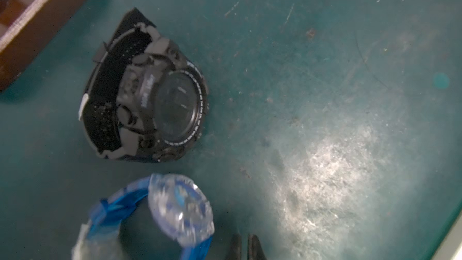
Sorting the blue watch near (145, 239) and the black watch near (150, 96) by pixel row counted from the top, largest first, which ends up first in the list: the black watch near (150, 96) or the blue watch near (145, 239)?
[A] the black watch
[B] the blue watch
B
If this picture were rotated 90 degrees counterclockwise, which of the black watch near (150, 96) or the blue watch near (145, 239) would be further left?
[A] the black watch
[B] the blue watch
A
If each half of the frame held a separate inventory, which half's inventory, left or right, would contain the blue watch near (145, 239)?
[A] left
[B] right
A
